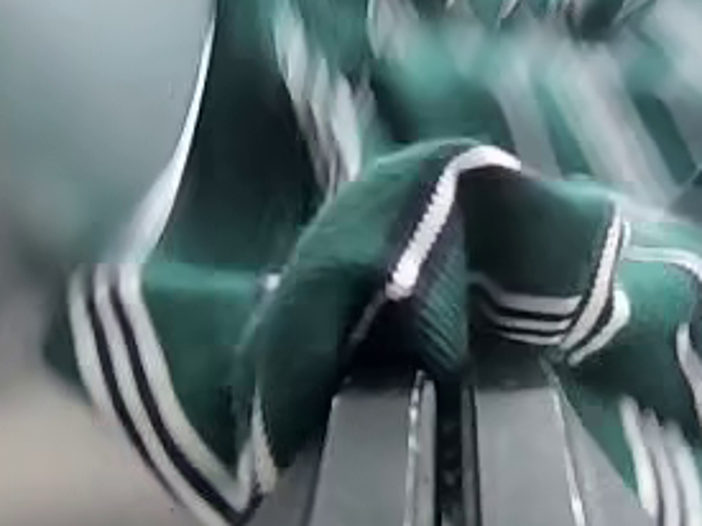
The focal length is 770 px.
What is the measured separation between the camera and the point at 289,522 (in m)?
0.064

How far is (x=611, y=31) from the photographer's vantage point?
226 millimetres

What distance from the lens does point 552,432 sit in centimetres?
6.9

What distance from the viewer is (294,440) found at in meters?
0.080

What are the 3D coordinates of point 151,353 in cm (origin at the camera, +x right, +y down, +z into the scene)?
(-2.9, 1.4, 11.7)

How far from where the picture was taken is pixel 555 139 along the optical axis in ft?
0.625

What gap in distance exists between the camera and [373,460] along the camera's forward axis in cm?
6.8

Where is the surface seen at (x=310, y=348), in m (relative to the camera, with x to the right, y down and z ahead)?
(-0.004, 0.009, 0.081)

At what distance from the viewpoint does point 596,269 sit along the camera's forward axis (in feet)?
0.298

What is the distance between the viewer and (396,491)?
0.064 metres

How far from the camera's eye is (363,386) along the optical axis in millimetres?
76

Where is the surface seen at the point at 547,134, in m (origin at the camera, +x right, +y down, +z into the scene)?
(0.049, -0.032, 0.193)
